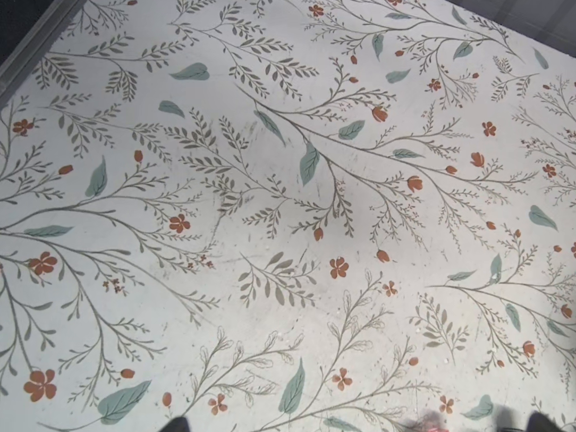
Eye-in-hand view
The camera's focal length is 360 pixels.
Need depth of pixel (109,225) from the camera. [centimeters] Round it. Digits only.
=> 30
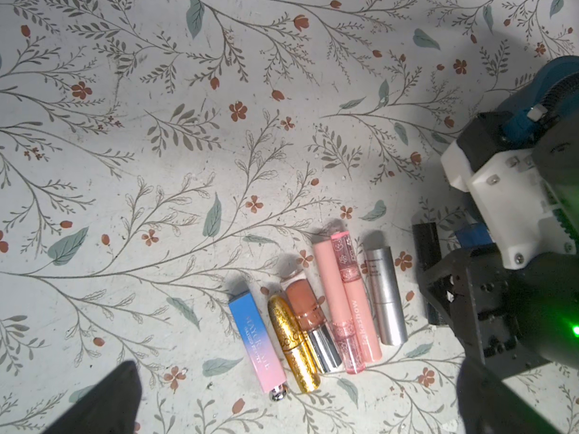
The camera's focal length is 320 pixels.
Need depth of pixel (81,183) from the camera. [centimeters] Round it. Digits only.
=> 26
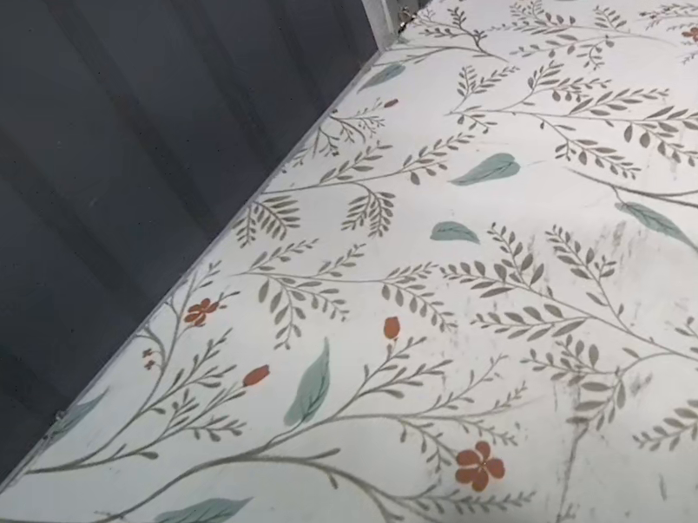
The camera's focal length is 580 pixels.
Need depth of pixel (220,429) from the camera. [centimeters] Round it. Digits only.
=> 22
